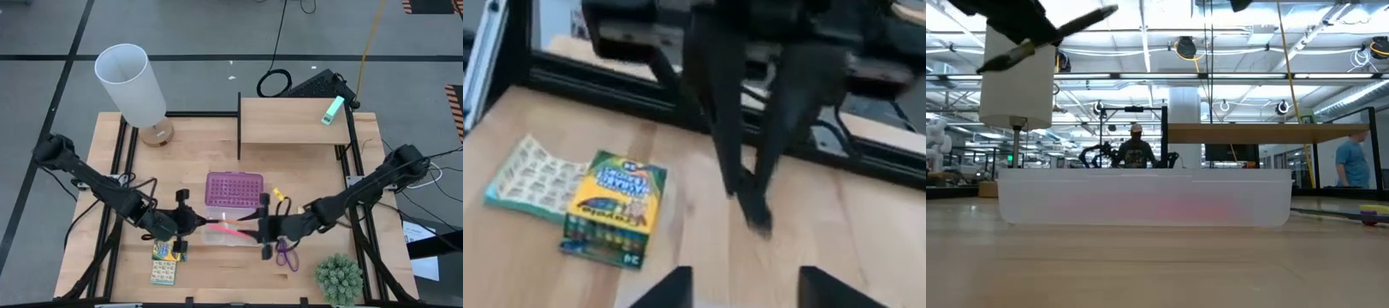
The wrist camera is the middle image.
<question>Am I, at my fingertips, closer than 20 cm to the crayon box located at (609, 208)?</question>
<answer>No.</answer>
